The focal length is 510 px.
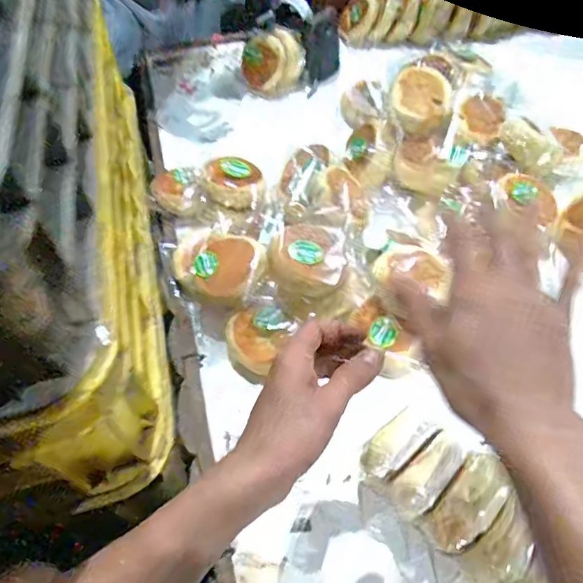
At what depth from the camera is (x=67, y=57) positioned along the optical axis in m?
0.403

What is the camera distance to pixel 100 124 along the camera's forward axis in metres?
0.448

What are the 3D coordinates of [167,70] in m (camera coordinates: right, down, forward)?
(-0.236, -0.420, 0.971)

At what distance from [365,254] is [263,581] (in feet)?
1.166

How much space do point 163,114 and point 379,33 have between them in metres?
0.450

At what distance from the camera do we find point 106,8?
0.969 metres

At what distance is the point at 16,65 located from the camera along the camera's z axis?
0.847 ft

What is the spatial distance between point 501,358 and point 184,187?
532 mm

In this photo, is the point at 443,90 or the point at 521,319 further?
the point at 443,90

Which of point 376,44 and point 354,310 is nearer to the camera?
point 354,310

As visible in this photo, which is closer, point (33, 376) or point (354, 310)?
point (33, 376)

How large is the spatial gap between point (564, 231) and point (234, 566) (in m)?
0.552

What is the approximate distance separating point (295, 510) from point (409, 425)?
13.9 cm

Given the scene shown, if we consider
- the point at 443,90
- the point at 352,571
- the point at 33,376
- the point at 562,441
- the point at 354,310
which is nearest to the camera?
the point at 562,441

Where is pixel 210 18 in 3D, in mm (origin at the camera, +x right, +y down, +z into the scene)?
(-176, -592, 1109)

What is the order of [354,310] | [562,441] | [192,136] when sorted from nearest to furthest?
[562,441] < [354,310] < [192,136]

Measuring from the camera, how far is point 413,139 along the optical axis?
692 mm

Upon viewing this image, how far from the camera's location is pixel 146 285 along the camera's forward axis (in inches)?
19.57

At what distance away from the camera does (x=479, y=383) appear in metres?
0.285

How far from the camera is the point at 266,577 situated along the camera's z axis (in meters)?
0.460

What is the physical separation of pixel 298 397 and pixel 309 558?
0.747 feet

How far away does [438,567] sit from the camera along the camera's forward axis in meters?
0.456

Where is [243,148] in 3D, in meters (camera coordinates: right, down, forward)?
(-0.077, -0.227, 0.812)
